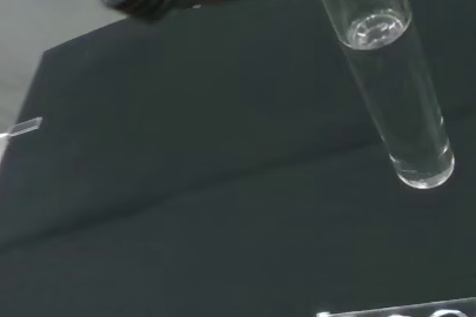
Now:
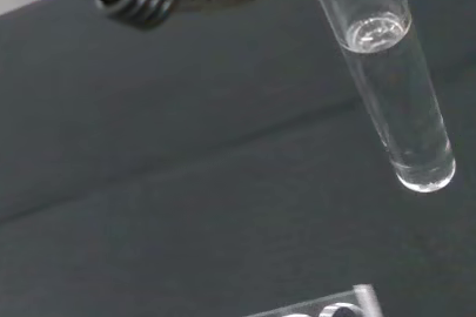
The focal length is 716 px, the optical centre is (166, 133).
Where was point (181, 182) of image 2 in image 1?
out of view
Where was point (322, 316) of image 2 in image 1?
out of view
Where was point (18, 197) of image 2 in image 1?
[349, 129]
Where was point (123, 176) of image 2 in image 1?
out of view
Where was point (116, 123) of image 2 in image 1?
[462, 52]
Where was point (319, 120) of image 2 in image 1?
out of view
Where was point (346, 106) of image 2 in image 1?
out of view
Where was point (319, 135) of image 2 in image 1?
out of view
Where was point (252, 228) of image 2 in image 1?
out of view
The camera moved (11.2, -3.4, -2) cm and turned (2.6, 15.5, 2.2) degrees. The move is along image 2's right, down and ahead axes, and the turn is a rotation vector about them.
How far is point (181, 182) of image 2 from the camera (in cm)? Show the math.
In image 1: out of view, so can't triangulate
Depth by eye ~ 55.6 cm
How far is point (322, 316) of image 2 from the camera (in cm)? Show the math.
In image 1: out of view, so can't triangulate
Depth by eye ~ 36.9 cm
